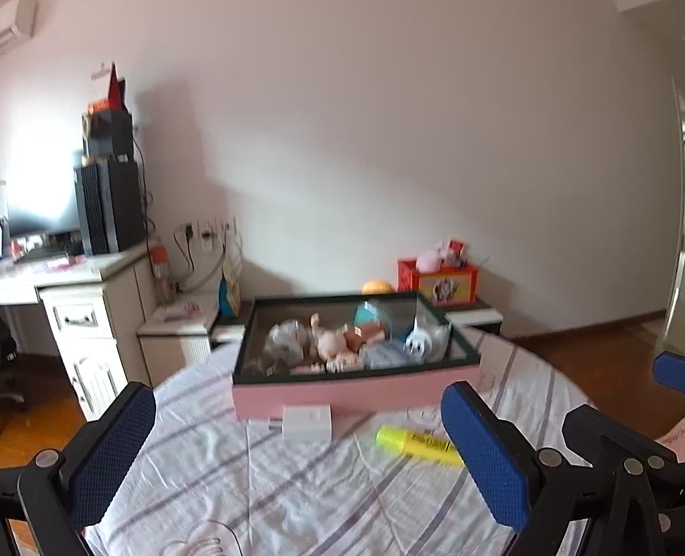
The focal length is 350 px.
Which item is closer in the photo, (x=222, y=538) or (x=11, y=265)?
(x=222, y=538)

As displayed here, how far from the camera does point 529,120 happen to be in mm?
1538

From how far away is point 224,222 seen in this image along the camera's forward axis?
1.46 meters

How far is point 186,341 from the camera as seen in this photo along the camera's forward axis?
118.1 cm

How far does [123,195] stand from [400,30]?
1464mm

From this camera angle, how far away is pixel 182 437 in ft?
1.00

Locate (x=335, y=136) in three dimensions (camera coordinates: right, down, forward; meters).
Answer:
(-0.019, -0.622, 1.440)

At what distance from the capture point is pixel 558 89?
1508 millimetres

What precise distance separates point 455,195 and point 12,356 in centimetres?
234.7

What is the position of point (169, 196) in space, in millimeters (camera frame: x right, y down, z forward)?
(-769, -374, 1394)

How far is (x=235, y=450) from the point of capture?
29.9cm

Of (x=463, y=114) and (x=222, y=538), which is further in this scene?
(x=463, y=114)

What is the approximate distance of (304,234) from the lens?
1.53m

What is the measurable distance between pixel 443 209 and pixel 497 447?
1626mm

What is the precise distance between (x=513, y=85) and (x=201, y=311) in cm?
190.3

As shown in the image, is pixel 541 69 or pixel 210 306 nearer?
pixel 210 306

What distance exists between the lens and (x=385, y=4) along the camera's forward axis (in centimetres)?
129.0
